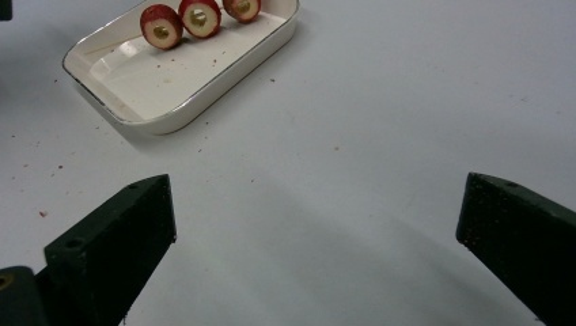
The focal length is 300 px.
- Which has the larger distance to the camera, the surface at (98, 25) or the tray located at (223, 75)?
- the surface at (98, 25)
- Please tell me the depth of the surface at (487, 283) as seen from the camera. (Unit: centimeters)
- roughly 10.5 centimeters
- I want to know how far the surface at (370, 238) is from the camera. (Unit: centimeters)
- roughly 12.2 centimeters
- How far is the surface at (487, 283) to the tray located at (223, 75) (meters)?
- roughly 0.163 meters
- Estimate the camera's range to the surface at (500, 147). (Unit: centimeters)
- roughly 13.4 centimeters
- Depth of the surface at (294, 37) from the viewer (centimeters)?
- roughly 21.6 centimeters
